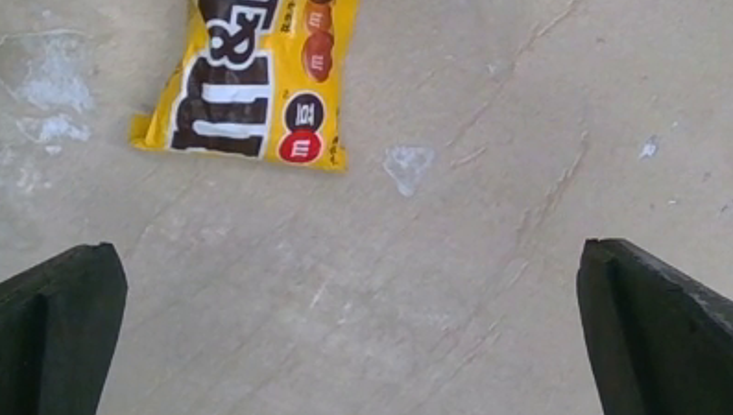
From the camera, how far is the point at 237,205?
0.830 ft

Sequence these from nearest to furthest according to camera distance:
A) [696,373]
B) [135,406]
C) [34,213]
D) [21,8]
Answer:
[696,373], [21,8], [34,213], [135,406]

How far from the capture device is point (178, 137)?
0.221 m

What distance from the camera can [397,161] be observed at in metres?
0.257

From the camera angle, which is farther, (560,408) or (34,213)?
(560,408)

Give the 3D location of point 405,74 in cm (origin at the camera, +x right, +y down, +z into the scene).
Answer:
(1.2, -4.2, 24.8)

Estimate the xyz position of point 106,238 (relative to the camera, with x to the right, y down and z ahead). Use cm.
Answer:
(-8.0, 0.9, 24.9)

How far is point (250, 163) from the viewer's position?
249 millimetres

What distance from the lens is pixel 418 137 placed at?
25.6cm

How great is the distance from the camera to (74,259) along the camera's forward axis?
5.27 inches

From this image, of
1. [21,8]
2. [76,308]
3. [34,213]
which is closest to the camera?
[76,308]

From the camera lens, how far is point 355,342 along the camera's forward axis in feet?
0.905

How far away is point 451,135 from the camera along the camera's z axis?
257 millimetres

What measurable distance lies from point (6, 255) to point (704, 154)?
0.763 feet

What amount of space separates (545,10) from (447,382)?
0.134m

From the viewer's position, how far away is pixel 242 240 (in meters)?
0.257

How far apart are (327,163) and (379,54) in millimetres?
38

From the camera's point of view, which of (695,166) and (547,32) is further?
(695,166)

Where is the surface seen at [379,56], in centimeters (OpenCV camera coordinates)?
(0.4, -4.7, 24.4)

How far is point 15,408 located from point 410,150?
164 millimetres

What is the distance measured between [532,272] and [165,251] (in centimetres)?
12.4

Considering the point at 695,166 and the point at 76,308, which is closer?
the point at 76,308

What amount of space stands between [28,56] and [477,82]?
13.5 cm
